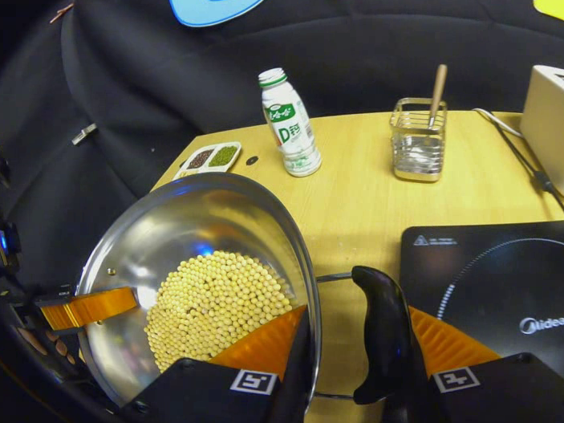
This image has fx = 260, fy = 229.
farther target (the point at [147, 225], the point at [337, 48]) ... the point at [337, 48]
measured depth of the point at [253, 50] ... 549 mm
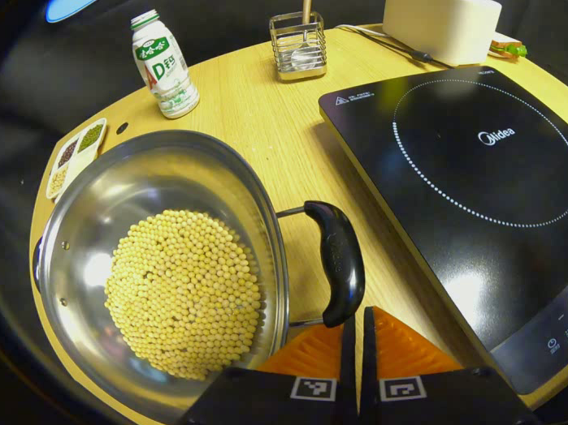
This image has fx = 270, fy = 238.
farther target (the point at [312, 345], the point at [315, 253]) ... the point at [315, 253]
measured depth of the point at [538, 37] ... 331 mm
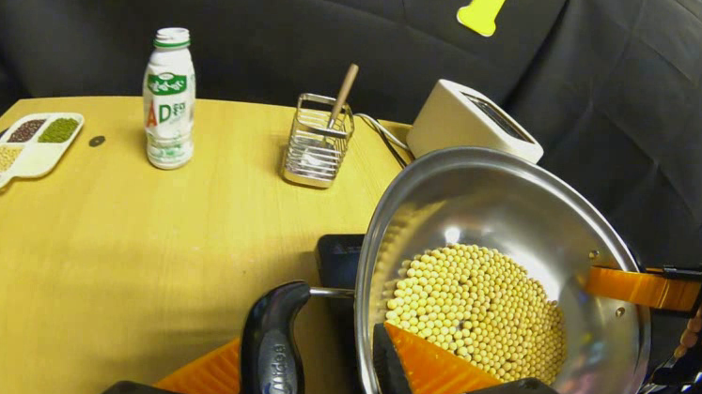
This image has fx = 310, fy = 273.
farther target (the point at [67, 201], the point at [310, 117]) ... the point at [310, 117]
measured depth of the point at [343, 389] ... 209 mm
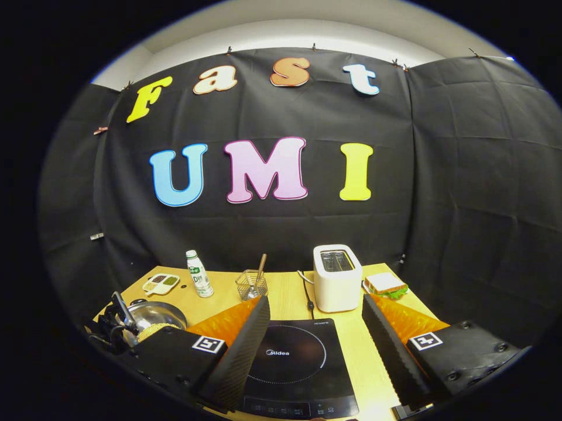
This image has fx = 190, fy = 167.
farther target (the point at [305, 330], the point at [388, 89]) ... the point at [388, 89]
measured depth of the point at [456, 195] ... 593 mm
